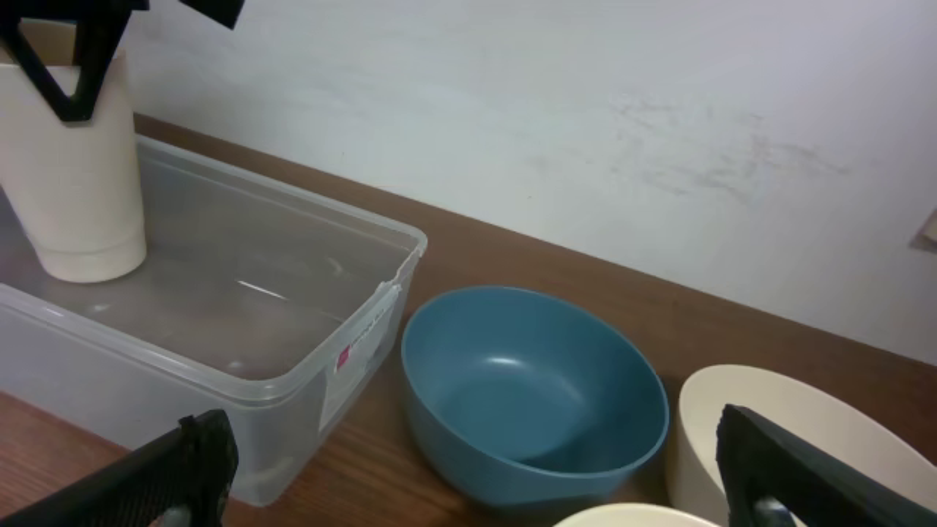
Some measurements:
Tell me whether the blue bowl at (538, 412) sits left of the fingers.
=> No.
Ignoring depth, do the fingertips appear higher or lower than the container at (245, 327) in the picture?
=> The fingertips are lower in the picture.
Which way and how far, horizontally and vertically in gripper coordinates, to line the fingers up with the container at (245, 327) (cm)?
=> To line the gripper up with the container at (245, 327) in its own frame, it should move 17.0 cm to the left and 12.5 cm down.
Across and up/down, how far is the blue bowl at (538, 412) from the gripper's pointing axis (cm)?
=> Move the gripper 5.3 cm to the right and 17.4 cm down.
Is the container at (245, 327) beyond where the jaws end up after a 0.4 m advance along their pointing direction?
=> No.
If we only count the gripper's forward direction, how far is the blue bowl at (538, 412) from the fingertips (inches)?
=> About 7.9 in along the axis.
